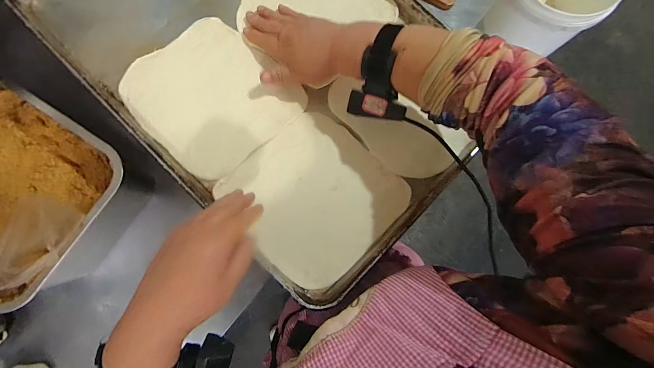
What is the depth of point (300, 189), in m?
0.40
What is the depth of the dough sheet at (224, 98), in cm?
42.2
